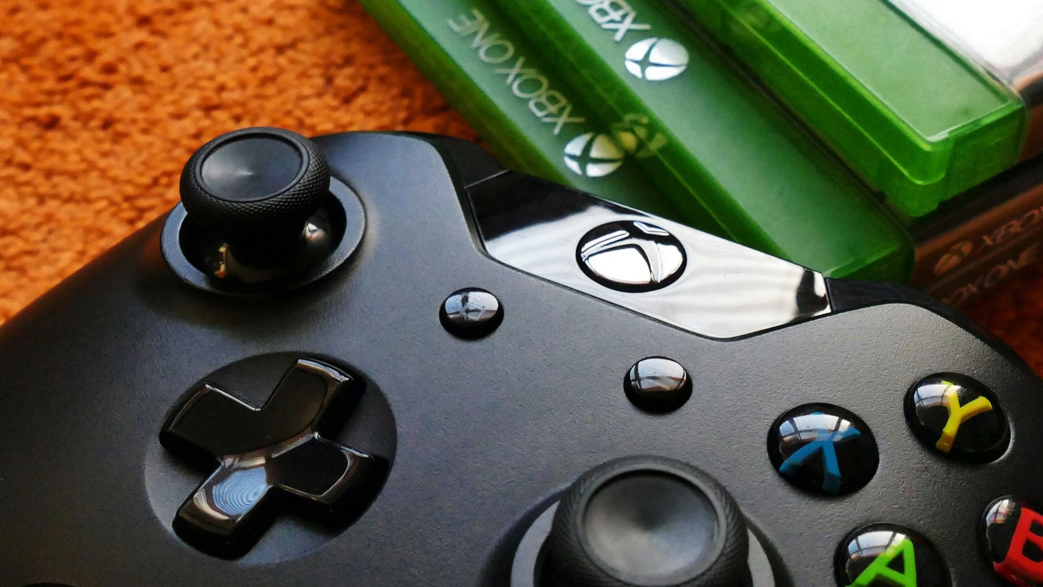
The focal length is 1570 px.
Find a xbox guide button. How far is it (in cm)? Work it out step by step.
Location: (631, 256)
Edge pixels: (577, 251), (684, 261)
Apparent size = sqrt((684 - 577)^2 + (261 - 251)^2) = 107 px
Physical size: about 1.2 cm
Depth = focal length * physical size / apparent size = 1570 * 1.2 / 107 = 17.6 cm
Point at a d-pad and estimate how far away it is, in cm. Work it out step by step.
Location: (268, 457)
Edge pixels: (174, 518), (360, 393)
Apparent size = sqrt((360 - 174)^2 + (518 - 393)^2) = 224 px
Physical size: about 2.3 cm
Depth = focal length * physical size / apparent size = 1570 * 2.3 / 224 = 16.1 cm
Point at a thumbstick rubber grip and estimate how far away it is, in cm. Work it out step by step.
Location: (255, 186)
Edge pixels: (180, 194), (328, 178)
Apparent size = sqrt((328 - 180)^2 + (194 - 178)^2) = 149 px
Physical size: about 1.6 cm
Depth = focal length * physical size / apparent size = 1570 * 1.6 / 149 = 16.9 cm
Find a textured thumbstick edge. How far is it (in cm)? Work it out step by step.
Location: (264, 207)
Edge pixels: (181, 202), (328, 178)
Apparent size = sqrt((328 - 181)^2 + (202 - 178)^2) = 149 px
Physical size: about 1.6 cm
Depth = focal length * physical size / apparent size = 1570 * 1.6 / 149 = 16.9 cm
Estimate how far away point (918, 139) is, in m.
0.18
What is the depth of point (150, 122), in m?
0.23
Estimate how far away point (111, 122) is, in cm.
23.1
